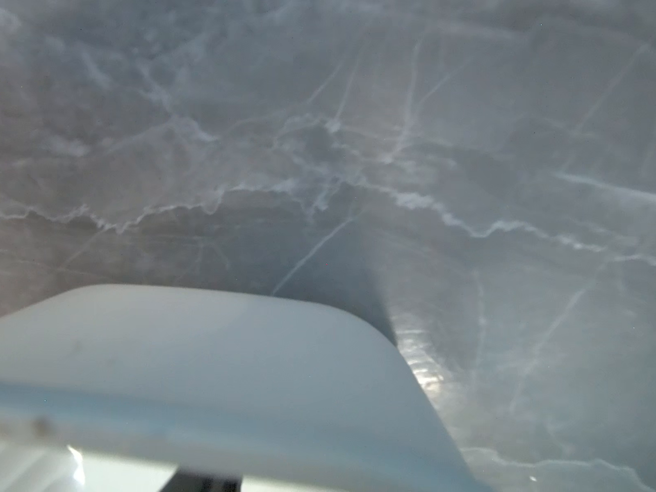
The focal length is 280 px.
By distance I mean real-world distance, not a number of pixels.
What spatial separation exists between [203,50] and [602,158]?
121mm

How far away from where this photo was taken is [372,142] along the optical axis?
0.086m

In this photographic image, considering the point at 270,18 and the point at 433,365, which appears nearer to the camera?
the point at 270,18

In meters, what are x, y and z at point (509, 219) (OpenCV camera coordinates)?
(0.056, -0.008, 0.093)

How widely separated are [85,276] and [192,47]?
0.277ft

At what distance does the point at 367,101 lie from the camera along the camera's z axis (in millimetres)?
83

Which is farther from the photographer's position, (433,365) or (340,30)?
(433,365)

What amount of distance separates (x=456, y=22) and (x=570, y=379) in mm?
117

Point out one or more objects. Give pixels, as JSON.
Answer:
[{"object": "white tub", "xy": [211, 332]}]

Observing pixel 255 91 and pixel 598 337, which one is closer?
pixel 255 91

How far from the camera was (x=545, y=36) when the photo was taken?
0.081 m

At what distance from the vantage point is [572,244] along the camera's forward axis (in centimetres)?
9.6

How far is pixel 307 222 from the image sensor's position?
0.091 meters

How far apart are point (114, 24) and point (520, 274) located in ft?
0.479

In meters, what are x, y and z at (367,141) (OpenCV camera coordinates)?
(0.012, -0.030, 0.086)

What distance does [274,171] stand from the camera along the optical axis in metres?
0.087

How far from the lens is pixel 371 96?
8.2 cm

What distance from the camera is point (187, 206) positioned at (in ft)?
0.289
